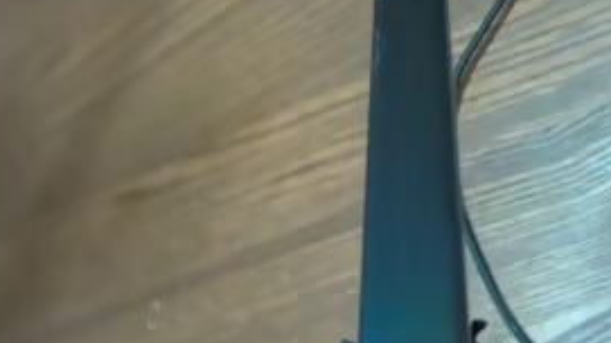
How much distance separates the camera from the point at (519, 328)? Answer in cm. 35
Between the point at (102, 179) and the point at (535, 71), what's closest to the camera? point at (535, 71)
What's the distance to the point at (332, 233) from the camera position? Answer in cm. 41
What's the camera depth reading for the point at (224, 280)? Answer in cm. 44
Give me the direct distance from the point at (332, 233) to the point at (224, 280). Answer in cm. 7
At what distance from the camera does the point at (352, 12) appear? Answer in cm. 44
